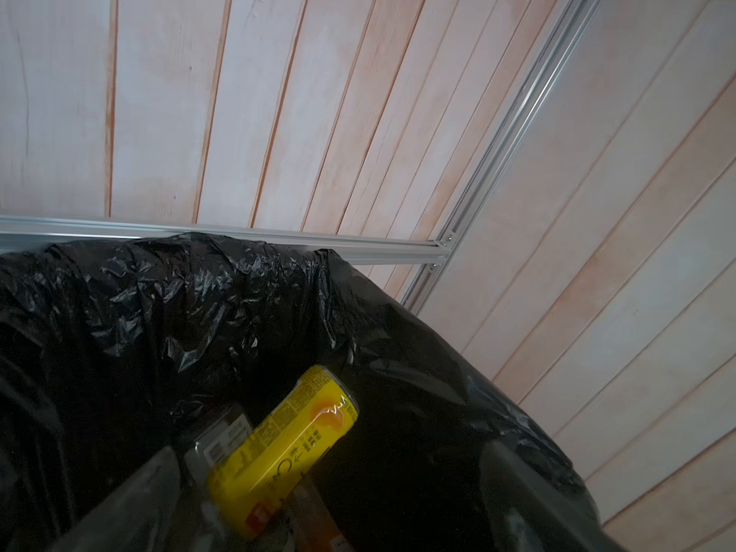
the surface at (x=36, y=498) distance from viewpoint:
0.10 metres
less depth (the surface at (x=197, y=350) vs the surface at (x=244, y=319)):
the surface at (x=197, y=350)
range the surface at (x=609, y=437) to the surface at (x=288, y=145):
0.63 metres
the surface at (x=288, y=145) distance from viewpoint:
0.33 metres
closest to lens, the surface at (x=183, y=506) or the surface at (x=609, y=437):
the surface at (x=183, y=506)
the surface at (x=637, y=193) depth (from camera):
0.51 metres
